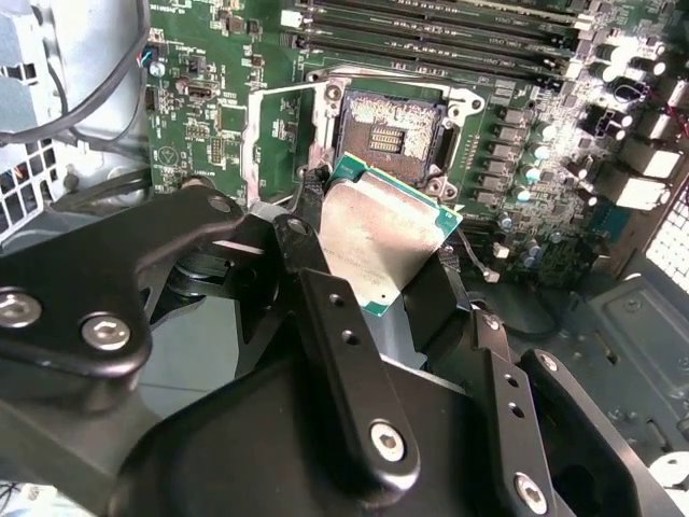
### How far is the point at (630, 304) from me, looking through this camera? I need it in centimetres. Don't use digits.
Twenty-four centimetres.

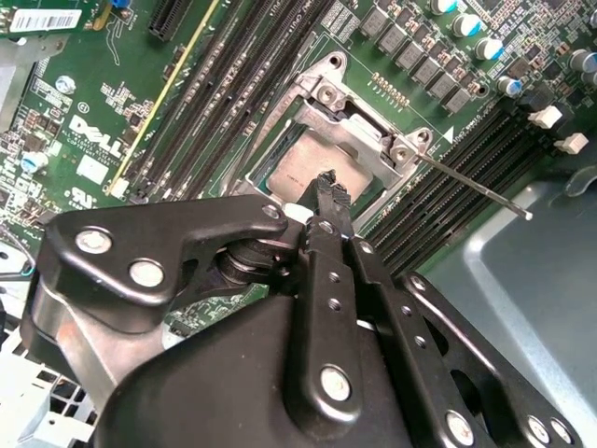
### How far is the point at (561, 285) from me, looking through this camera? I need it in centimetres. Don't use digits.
Sixteen centimetres.

